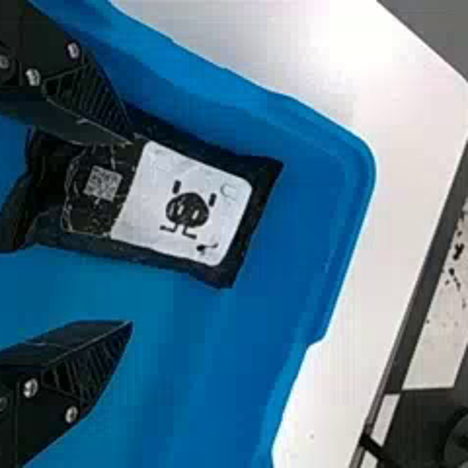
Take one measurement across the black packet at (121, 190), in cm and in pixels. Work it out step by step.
True size ≈ 13.0 cm
Edges: (24, 175), (261, 212)
Apparent size = √((261 - 24)² + (212 - 175)²) = 240 px
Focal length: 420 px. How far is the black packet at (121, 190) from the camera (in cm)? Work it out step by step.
Distance from the camera = focal length × true size / apparent size = 420 × 13.0 / 240 = 22.8 cm
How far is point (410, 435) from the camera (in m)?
1.93
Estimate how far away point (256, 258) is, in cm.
27.5
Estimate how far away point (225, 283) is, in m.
0.27
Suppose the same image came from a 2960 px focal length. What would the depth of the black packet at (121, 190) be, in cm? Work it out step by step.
Distance from the camera = focal length × true size / apparent size = 2960 × 13.0 / 240 = 160.3 cm
